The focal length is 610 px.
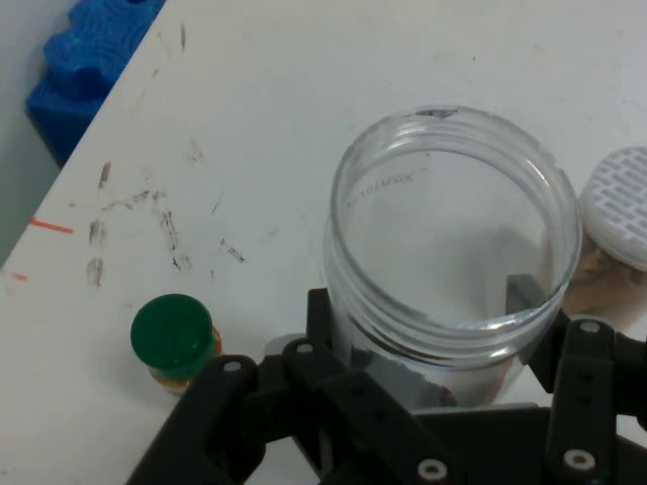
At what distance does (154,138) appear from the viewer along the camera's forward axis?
46.4cm

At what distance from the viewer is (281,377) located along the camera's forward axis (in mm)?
142

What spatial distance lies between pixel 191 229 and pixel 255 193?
0.171ft

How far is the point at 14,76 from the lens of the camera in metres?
0.583

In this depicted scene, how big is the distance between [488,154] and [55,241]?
0.328 m

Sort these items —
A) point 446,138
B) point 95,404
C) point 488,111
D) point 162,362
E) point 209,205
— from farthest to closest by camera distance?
point 488,111 → point 209,205 → point 95,404 → point 162,362 → point 446,138

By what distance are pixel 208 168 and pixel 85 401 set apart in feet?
0.594

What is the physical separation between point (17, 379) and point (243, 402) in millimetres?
293

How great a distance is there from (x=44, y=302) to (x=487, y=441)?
0.353 m

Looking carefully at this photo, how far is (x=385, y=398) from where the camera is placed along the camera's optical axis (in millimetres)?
112

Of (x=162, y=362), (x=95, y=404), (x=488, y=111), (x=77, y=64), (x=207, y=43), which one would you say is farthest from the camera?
(x=77, y=64)

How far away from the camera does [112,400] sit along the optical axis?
361mm

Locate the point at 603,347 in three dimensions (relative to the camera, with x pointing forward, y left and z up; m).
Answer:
(0.140, -0.063, -0.024)

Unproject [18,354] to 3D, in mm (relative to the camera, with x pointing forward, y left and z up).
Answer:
(377, 186, -69)

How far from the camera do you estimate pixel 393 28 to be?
0.527m

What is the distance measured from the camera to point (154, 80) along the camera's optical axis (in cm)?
49.5

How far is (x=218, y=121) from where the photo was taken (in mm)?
472

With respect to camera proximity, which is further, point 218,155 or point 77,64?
point 77,64

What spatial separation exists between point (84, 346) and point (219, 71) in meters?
0.245

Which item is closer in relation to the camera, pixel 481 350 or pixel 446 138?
pixel 481 350

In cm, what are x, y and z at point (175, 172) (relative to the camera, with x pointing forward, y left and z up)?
(44.8, 10.9, 5.1)

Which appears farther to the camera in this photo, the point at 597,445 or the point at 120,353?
the point at 120,353

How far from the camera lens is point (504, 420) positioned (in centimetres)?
11.5
